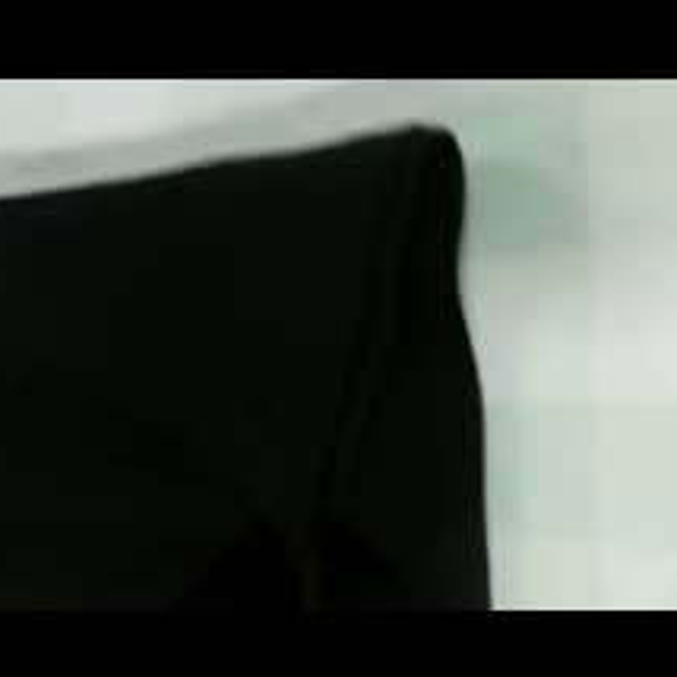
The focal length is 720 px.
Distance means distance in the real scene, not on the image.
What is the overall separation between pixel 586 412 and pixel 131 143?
163 millimetres

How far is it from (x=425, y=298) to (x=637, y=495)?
0.078 meters

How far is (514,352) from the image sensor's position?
0.670 feet

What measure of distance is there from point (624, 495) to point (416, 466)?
0.057 meters

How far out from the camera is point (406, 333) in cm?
21.3

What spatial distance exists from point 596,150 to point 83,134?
0.533 feet

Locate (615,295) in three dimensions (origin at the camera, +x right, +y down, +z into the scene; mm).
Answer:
(70, -11, 190)

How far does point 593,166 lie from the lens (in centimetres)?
18.5

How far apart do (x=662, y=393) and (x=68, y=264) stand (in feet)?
0.613

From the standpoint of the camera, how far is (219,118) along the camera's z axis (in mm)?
223

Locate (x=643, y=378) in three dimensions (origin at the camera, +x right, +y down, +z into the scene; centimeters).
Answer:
(7.8, 1.0, 19.1)

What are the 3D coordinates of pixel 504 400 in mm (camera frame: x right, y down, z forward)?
(47, 18, 209)

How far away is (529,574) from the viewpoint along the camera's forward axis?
21.8 centimetres

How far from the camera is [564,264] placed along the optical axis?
0.633ft

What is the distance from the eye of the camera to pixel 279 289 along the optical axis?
22.4 cm

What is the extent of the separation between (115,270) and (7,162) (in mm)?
67

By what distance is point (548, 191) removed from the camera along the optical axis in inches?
7.49

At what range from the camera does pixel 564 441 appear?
0.669ft
